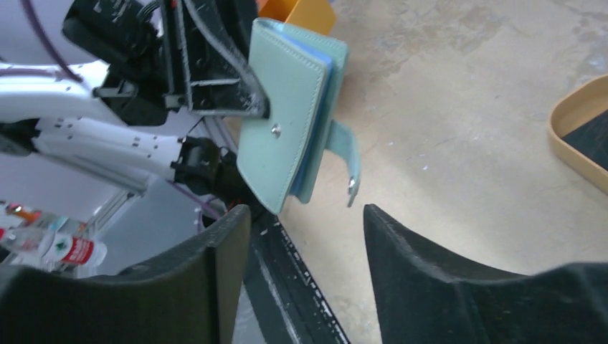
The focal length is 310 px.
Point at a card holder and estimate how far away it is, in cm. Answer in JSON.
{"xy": [298, 57], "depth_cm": 16.7}
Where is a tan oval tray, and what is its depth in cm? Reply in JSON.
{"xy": [583, 104], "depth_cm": 34.7}
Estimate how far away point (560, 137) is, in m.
0.347
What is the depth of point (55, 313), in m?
0.039
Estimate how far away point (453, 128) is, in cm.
44.1
